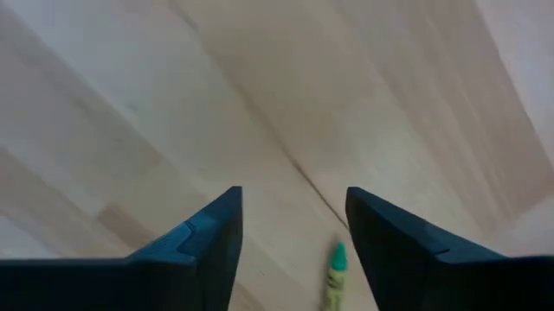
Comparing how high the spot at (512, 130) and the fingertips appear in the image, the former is higher.
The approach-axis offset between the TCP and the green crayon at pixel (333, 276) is 0.019 meters.
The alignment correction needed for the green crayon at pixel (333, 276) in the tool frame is 0.019 meters to the right and 0.054 meters down.
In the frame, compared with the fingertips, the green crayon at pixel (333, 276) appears lower.
